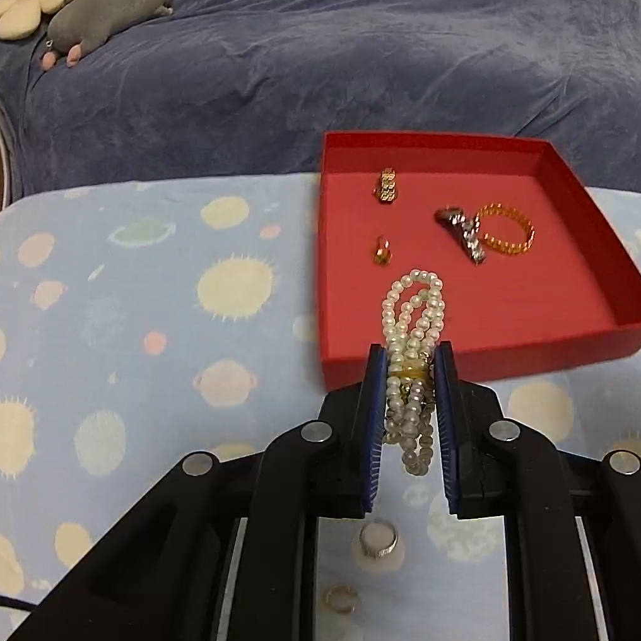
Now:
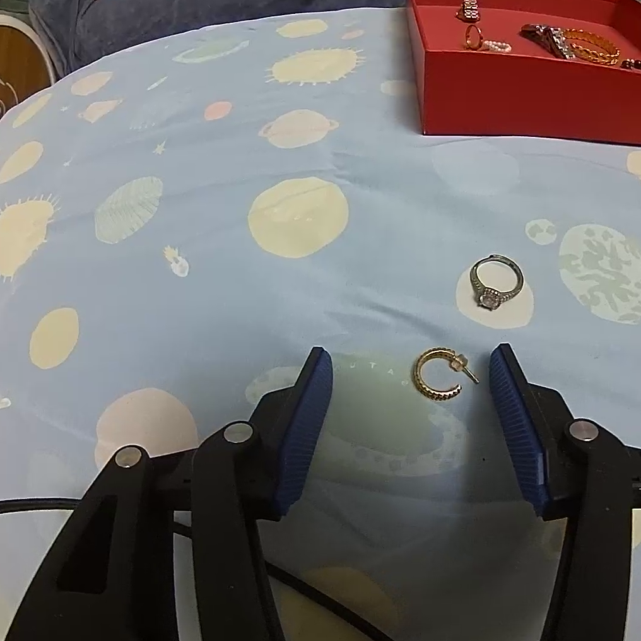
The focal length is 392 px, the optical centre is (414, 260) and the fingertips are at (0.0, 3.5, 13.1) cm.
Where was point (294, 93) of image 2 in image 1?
[219, 332]
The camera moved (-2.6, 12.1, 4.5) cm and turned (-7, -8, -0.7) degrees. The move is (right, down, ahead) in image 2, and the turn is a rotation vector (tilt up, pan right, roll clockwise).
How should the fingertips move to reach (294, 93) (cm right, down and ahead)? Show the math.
Same point in image 1: (219, 332)
Lens distortion: too large to triangulate
Depth by eye ~ 22.2 cm
Right of the camera ~ -7.5 cm
Down from the camera ~ -10.5 cm
From the fingertips = (right, down, depth) - fingertips = (-7.5, -10.5, 22.2) - (0.0, 3.5, 13.1) = (-7.5, -14.0, 9.1) cm
Between the fingers? no
